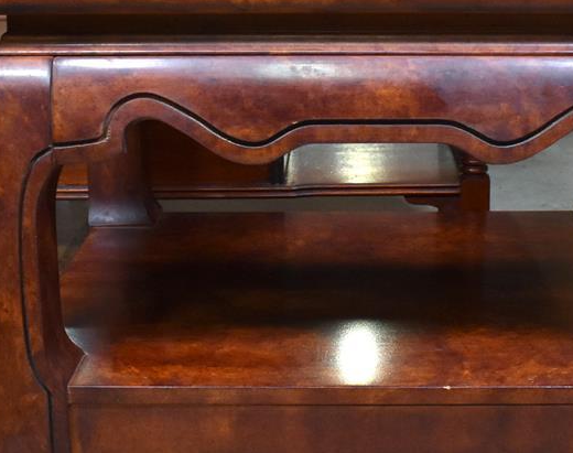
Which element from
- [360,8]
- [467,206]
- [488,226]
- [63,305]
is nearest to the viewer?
[360,8]

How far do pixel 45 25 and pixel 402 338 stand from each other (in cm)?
51

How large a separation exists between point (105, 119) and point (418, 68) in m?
0.30

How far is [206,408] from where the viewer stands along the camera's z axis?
1196 millimetres

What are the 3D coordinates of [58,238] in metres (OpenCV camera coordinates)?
(-0.48, 0.03, 2.49)

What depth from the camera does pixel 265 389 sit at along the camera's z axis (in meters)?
1.18

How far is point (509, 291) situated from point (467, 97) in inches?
15.6

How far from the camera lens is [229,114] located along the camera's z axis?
1.11m

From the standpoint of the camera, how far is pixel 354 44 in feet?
3.63

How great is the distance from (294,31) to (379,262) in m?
0.49

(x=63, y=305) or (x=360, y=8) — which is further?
(x=63, y=305)

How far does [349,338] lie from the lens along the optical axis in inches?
51.0

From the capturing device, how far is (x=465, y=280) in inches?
57.5

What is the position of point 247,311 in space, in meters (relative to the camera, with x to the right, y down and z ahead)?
(-0.05, 0.10, 1.38)

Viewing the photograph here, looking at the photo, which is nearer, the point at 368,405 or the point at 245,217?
the point at 368,405

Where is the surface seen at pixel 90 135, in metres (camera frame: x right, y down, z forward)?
(-0.19, -0.09, 1.12)

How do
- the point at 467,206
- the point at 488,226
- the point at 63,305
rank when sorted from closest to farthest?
the point at 63,305, the point at 488,226, the point at 467,206

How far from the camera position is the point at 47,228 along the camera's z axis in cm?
118

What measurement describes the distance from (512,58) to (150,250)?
0.67m

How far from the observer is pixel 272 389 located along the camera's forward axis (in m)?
1.18

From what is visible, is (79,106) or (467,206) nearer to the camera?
(79,106)

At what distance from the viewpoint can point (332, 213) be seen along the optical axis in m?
1.74

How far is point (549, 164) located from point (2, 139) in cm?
218
